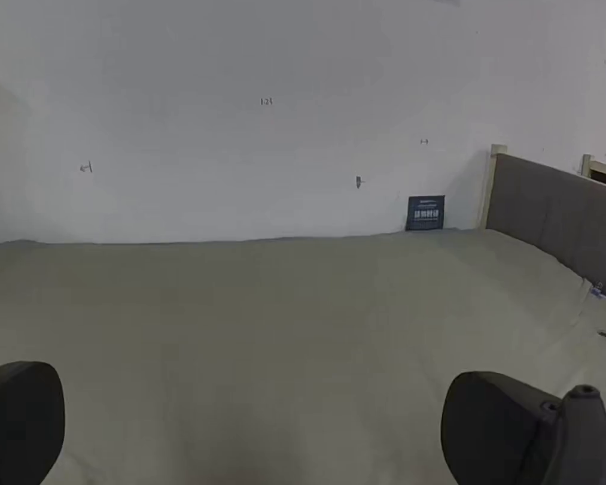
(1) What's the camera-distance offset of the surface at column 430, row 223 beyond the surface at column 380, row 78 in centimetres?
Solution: Around 25.7 cm.
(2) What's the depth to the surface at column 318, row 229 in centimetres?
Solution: Around 125.7 cm.
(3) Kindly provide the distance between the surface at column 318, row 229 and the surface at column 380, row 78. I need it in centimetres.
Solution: Around 59.6 cm.
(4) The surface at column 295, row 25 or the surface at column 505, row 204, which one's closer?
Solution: The surface at column 295, row 25.
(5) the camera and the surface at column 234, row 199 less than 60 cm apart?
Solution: No.
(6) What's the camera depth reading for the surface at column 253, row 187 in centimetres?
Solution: Around 114.7 cm.
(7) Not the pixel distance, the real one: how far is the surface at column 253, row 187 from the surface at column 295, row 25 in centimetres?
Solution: Around 57.6 cm.
